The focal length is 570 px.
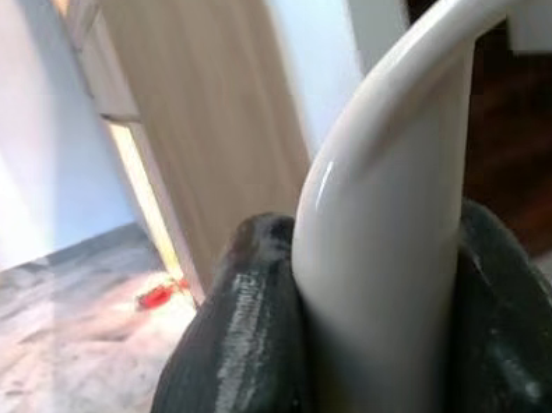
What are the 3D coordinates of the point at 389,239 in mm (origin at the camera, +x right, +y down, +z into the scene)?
(13, 4, 64)

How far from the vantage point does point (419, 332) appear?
68 millimetres

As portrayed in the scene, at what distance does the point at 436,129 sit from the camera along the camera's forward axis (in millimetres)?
61

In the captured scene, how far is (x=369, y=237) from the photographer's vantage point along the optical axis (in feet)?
0.21

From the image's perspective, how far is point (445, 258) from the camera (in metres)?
0.07

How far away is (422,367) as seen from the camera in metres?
0.07

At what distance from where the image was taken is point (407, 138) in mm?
61

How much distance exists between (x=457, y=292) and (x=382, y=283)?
0.01m

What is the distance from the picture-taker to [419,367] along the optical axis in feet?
0.23

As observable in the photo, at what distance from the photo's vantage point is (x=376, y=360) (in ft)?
0.23

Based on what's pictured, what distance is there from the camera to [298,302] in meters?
0.07

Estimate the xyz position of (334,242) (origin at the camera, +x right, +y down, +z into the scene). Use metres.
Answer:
(0.007, 0.004, 0.065)

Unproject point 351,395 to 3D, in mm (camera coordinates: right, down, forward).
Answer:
(10, 25, 72)
